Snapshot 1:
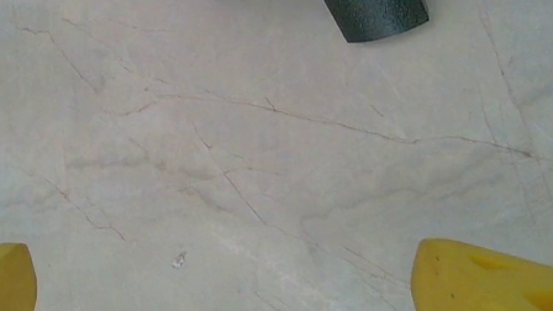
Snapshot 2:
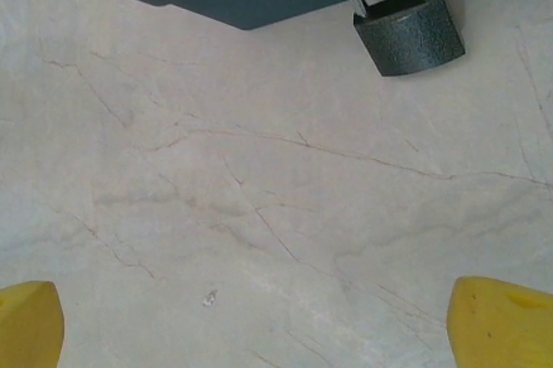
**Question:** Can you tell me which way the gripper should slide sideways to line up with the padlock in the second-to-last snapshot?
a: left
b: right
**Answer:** b: right

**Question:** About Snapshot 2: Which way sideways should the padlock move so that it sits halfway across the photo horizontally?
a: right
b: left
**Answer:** b: left

